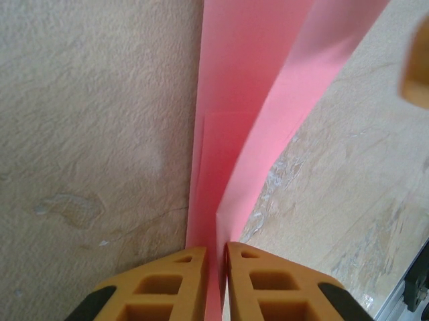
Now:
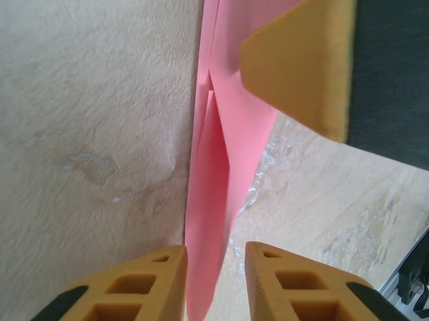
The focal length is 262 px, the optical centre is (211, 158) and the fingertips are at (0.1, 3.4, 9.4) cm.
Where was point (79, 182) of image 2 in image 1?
[57, 229]
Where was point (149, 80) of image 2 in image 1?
[138, 103]
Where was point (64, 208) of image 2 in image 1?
[39, 260]
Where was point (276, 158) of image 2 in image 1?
[283, 179]
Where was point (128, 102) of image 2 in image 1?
[114, 130]
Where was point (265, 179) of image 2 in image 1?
[272, 202]
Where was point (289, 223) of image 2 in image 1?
[297, 244]
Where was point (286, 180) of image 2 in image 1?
[294, 201]
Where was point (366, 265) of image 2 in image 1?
[374, 277]
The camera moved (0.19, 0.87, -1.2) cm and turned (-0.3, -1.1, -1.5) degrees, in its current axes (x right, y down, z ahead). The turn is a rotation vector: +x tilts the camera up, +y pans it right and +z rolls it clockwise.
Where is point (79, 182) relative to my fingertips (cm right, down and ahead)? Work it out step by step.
Same point in image 1: (57, 229)
Lens distortion: small
Without the rotation = (57, 229) rotated by (0.3, 1.1, 1.5) degrees = (62, 223)
Parallax in y = 223 - 182 = 41 px
Pixels from centre = 223 - 158 = 65 px
Depth = (focal length · move down - pixels from centre · move ahead) / parallax = (262 · 0.87 - 65 · (-1.2)) / 41 = (227.94 - (-78)) / 41 = 305.94 / 41 = 7.5 cm
Right of the camera = (x - centre x) · depth / focal length = (79 - 211) · 7.5 / 262 = -3.8 cm
Down from the camera = (y - centre y) · depth / focal length = (182 - 158) · 7.5 / 262 = 0.7 cm
Offset = (right, down, depth) - fingertips = (-3.8, 0.7, 7.5) - (0.1, 3.4, 9.4) = (-3.9, -2.7, -1.9) cm
Would the fingertips close on that exact spot? no
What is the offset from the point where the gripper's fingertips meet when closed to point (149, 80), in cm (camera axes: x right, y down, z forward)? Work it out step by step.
Same point in image 1: (138, 103)
Lens distortion: small
Without the rotation = (138, 103) rotated by (0.3, 1.1, 1.5) degrees = (145, 100)
Parallax in y = 100 - 80 = 20 px
Pixels from centre = 100 - 158 = -58 px
Depth = (focal length · move down - pixels from centre · move ahead) / parallax = (262 · 0.87 - (-58) · (-1.2)) / 20 = (227.94 - 69.6) / 20 = 158.34 / 20 = 7.9 cm
Right of the camera = (x - centre x) · depth / focal length = (149 - 211) · 7.9 / 262 = -1.9 cm
Down from the camera = (y - centre y) · depth / focal length = (80 - 158) · 7.9 / 262 = -2.4 cm
Offset = (right, down, depth) - fingertips = (-1.9, -2.4, 7.9) - (0.1, 3.4, 9.4) = (-2.0, -5.8, -1.5) cm
Would the fingertips close on that exact spot? no
